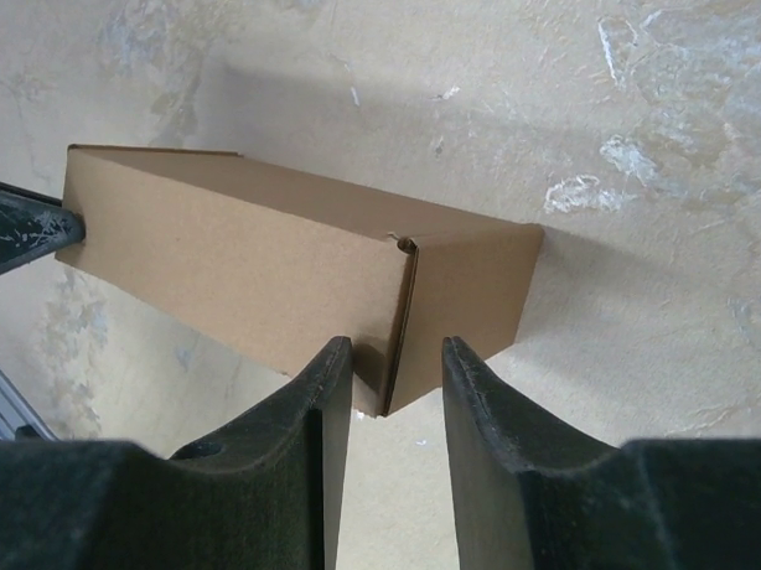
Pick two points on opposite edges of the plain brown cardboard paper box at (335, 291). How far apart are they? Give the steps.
True span ≈ 18.0 cm
Edges: (87, 232), (514, 334)
Span in the image = sqrt((514 - 87)^2 + (334 - 232)^2) = 439 px
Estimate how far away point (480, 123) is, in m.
0.220
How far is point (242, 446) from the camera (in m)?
0.074
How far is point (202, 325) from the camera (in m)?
0.185
